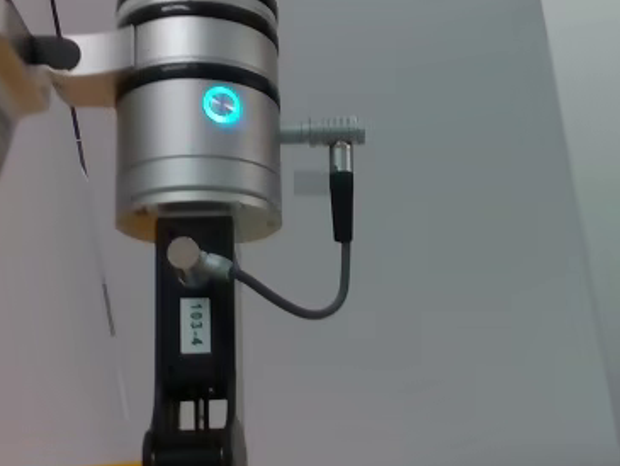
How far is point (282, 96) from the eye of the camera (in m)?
0.83

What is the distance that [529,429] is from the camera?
2.542 ft

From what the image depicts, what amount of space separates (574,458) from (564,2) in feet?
5.91

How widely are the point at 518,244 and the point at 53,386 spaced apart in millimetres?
370

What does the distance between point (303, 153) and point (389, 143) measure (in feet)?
0.23

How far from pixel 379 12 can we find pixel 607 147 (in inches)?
66.58

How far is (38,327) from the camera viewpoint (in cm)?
80.3

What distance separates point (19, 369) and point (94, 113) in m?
0.23

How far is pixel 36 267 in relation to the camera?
2.667ft

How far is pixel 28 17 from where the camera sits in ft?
2.83

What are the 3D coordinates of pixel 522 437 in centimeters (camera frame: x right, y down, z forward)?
(16.1, 15.6, 77.6)

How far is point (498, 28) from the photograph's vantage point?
779 millimetres

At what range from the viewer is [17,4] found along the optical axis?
0.85 m

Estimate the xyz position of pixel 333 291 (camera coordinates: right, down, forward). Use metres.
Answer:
(0.019, 0.047, 0.823)

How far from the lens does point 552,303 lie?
0.77 meters

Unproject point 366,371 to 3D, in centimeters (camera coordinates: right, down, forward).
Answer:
(4.4, 10.9, 81.5)

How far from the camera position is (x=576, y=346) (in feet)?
2.51

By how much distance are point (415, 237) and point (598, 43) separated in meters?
1.73
